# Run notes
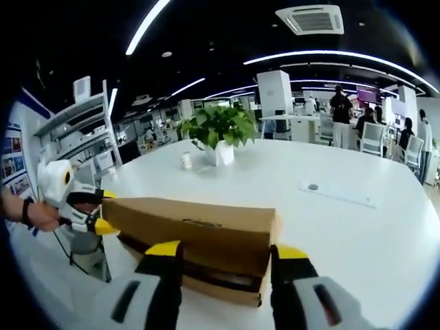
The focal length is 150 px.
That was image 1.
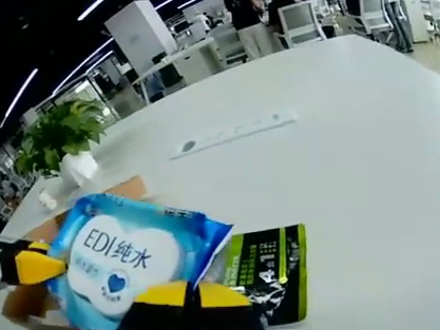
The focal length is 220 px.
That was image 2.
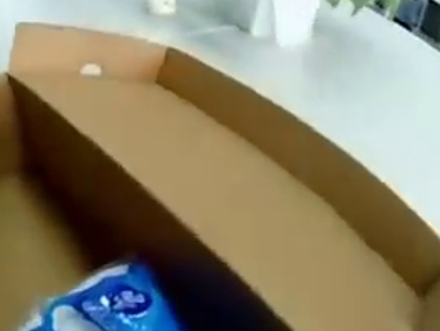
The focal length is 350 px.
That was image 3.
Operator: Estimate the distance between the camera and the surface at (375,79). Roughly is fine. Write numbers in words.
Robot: Forty-nine centimetres.
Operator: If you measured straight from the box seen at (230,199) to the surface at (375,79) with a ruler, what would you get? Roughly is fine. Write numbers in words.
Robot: Forty-three centimetres.
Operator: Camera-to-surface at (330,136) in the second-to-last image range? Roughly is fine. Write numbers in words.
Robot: Thirty-four centimetres.
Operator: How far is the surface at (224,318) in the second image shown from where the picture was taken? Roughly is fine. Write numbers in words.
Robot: Seven centimetres.
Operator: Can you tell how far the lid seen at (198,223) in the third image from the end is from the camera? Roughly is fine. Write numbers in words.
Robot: Eleven centimetres.
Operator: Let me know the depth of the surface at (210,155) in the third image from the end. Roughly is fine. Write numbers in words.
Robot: Seventy-two centimetres.
